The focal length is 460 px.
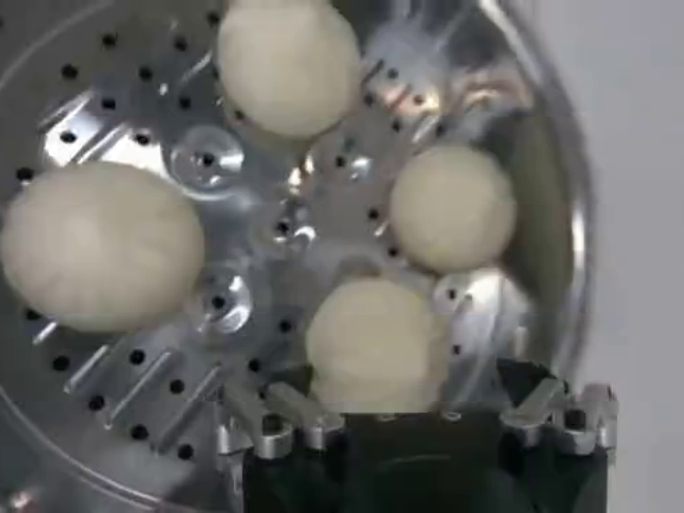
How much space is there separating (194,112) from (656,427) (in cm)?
39.7

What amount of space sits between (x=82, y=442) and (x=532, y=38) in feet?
0.923

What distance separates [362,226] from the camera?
0.256m

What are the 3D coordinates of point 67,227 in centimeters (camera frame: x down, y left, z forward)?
(-1.0, 10.1, 17.8)

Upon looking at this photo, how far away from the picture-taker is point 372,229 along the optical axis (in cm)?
25.7

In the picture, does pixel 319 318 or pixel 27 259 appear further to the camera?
pixel 319 318

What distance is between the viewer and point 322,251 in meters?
0.248

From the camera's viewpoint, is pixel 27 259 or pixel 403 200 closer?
pixel 27 259

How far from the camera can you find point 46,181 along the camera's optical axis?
0.188 metres

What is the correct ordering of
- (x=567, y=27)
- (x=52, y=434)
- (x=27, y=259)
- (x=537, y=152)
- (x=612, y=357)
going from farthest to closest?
1. (x=567, y=27)
2. (x=612, y=357)
3. (x=537, y=152)
4. (x=52, y=434)
5. (x=27, y=259)

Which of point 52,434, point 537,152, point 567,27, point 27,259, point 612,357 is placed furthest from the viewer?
point 567,27

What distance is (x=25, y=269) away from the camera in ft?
0.595

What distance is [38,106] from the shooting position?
0.225 metres

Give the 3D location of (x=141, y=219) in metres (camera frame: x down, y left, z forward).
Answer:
(-0.014, 0.079, 0.187)

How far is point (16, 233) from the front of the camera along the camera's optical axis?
0.183 m

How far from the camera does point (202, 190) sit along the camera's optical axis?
0.238 meters

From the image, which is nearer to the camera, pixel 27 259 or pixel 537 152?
pixel 27 259

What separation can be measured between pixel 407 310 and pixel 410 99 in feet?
0.441

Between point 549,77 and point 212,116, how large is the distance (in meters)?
0.174

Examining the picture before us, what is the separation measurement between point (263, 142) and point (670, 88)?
34.3cm

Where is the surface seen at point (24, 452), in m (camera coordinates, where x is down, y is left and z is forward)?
(0.079, 0.127, 0.192)

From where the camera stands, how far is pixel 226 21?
0.756 ft

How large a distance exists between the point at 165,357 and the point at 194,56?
0.155 meters
